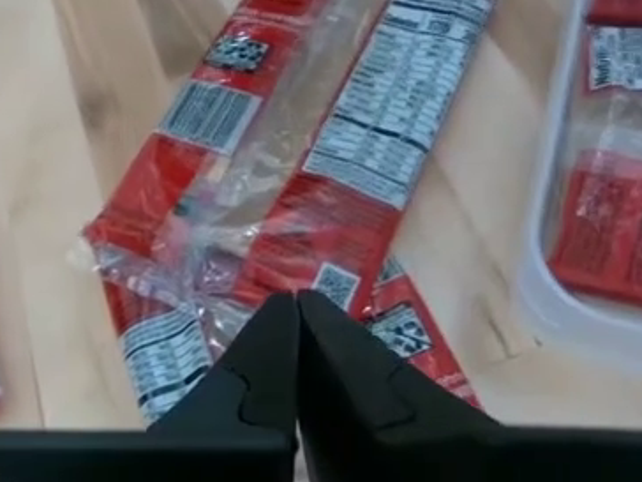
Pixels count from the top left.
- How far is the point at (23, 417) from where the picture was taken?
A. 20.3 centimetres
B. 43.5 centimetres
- A
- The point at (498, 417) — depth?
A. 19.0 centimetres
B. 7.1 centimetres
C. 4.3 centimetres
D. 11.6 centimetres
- A
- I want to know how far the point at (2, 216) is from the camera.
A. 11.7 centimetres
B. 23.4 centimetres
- B
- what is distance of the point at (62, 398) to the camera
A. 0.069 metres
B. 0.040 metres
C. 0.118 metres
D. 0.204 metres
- D
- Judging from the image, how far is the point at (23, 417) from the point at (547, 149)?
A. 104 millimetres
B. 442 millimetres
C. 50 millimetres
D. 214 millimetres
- D
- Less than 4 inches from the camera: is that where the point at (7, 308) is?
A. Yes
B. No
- B
